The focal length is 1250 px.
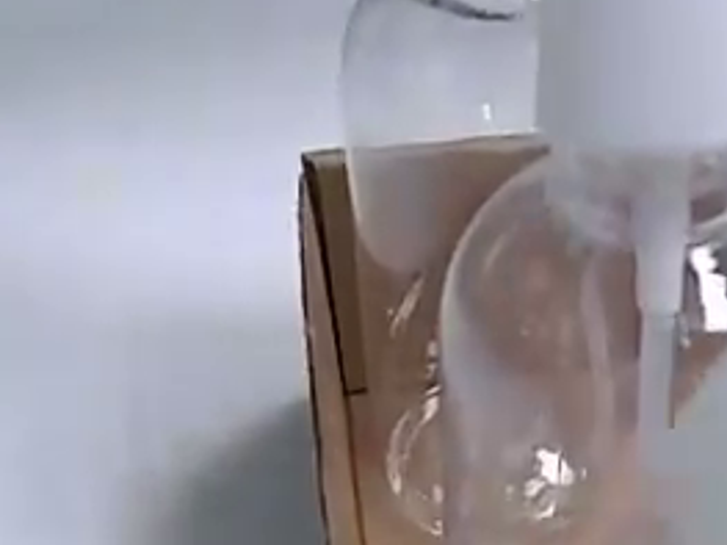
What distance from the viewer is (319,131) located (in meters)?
0.348

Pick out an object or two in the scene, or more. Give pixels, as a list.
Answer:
- cardboard box (327, 399)

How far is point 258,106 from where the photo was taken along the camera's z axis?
0.359 meters

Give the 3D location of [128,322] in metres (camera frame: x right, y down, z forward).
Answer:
(-0.051, 0.012, 0.289)

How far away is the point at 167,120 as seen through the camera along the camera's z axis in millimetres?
356

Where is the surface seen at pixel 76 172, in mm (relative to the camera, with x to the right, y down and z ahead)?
(-71, -24, 337)

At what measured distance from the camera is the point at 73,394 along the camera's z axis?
10.67 inches

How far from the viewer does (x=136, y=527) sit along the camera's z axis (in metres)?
0.240

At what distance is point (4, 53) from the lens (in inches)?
15.12

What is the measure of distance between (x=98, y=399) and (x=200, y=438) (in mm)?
25

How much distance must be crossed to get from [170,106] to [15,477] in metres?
0.138

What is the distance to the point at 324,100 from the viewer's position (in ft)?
1.179

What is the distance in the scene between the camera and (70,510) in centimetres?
24.4

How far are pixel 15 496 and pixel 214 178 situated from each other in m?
0.111
